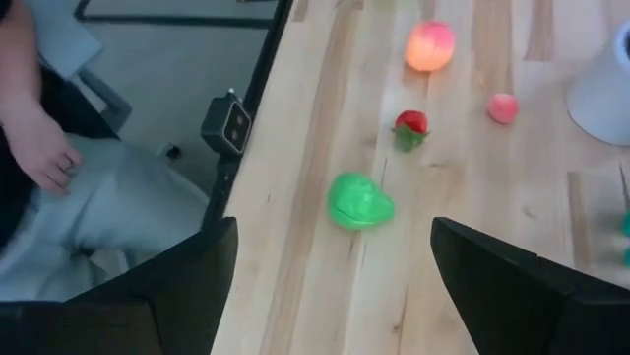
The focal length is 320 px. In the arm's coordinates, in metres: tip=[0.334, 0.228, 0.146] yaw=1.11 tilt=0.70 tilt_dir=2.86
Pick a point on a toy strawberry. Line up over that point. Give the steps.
Toy strawberry: pixel (409, 129)
Spot straight below the gripper: (357, 266)
Gap right in the image: about 0.055 m
Gap up in the image: about 0.125 m
Image right, in the arm's axes = (cos(yaw), sin(yaw)) = (cos(1.11), sin(1.11)) = (0.445, 0.896)
Image up, in the arm's axes = (-sin(yaw), cos(yaw)) = (-0.896, 0.445)
Move = gap right * image right + gap up * image up = 0.055 * (0.445, 0.896) + 0.125 * (-0.896, 0.445) = (-0.088, 0.105) m
Target = tip + move = (0.334, 0.228) + (-0.088, 0.105) = (0.246, 0.333) m
Length of the move = sqrt((-0.088)^2 + 0.105^2) = 0.137 m
Lined up before moving (within 0.02 m)? 0.137 >= 0.02, so no
